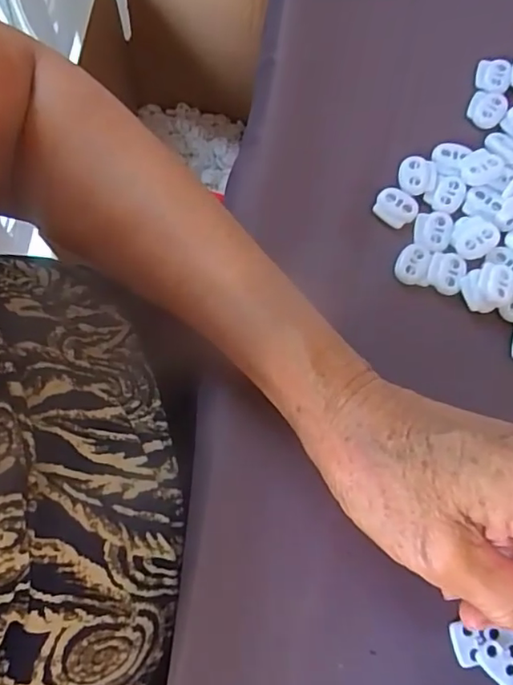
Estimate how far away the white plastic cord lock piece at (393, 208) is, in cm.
29.6
